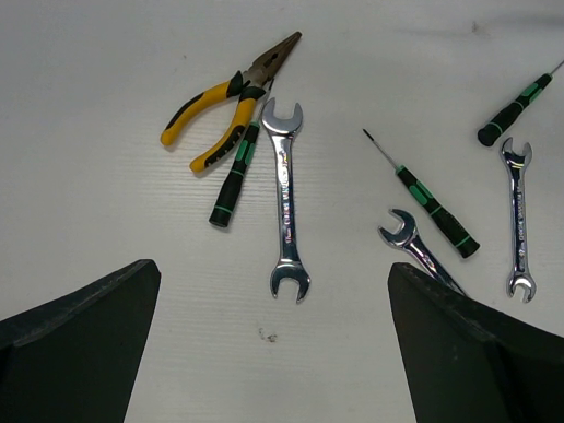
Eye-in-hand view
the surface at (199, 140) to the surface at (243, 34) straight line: 0.112 m
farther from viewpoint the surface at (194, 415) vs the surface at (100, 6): the surface at (100, 6)
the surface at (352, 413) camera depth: 0.343 m
